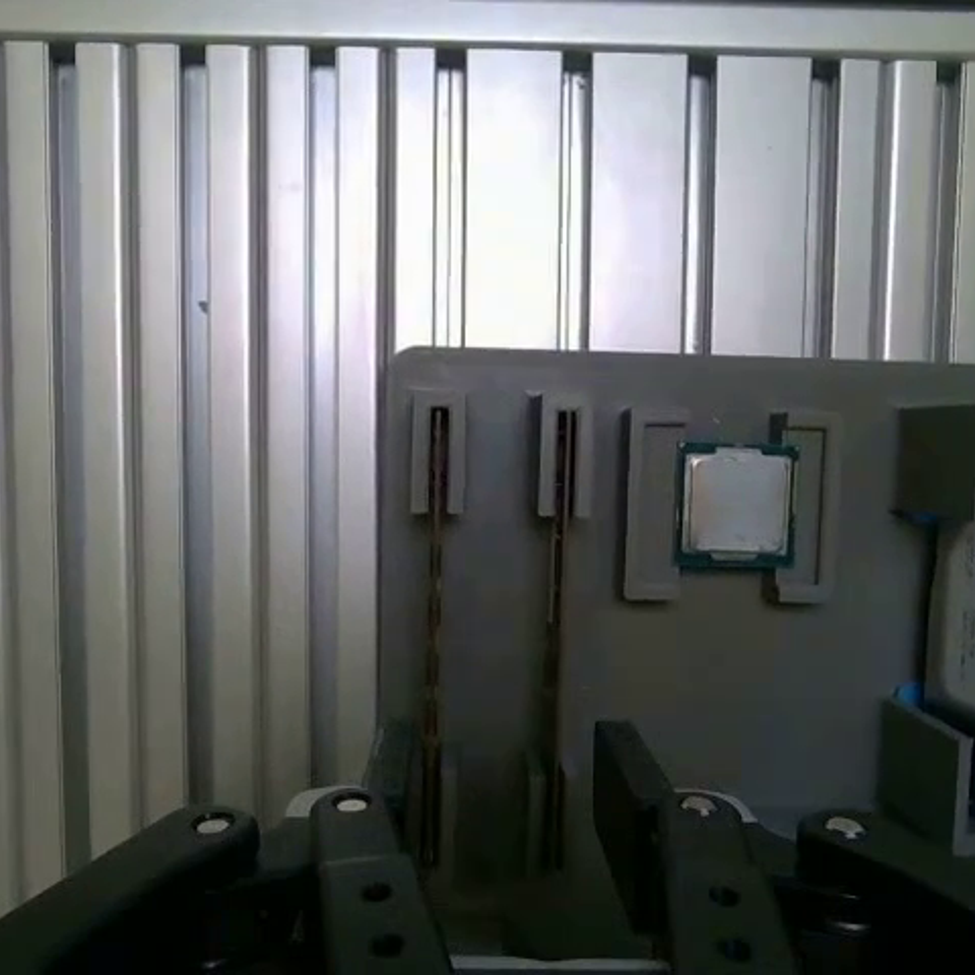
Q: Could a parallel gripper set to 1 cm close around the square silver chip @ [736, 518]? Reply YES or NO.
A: NO.
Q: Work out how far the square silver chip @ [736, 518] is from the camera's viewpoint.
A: 23.9 cm.
